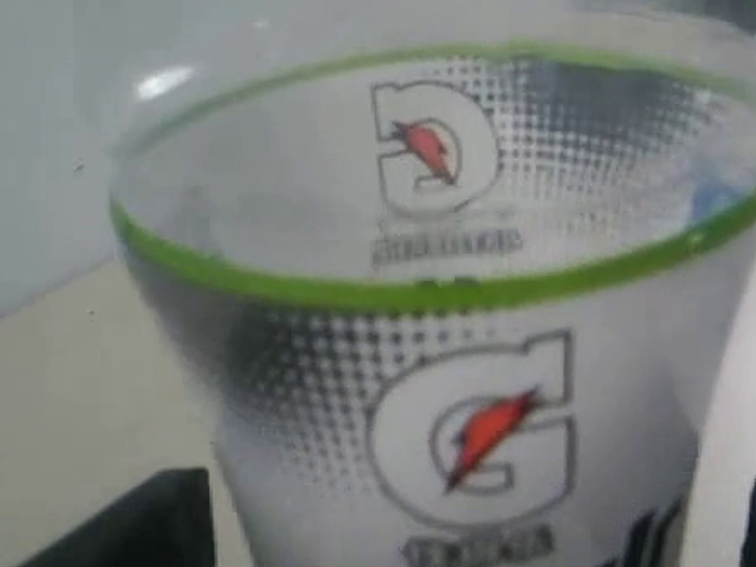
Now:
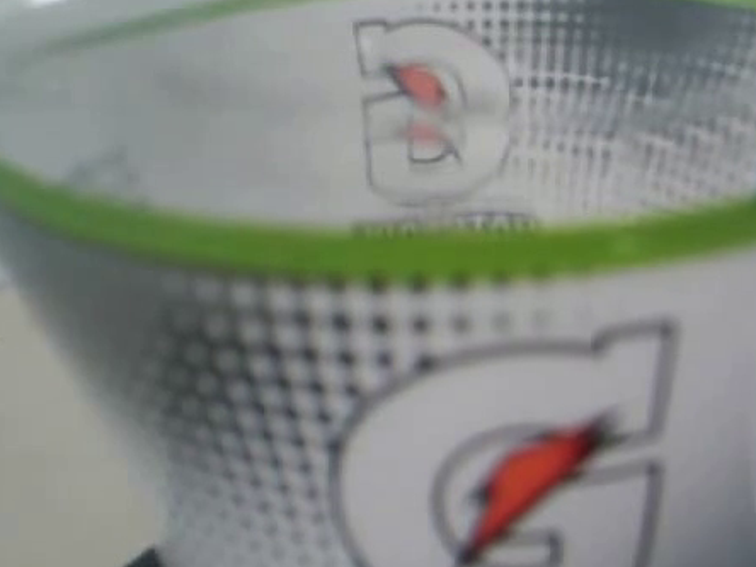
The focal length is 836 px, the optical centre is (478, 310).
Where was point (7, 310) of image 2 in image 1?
[93, 289]
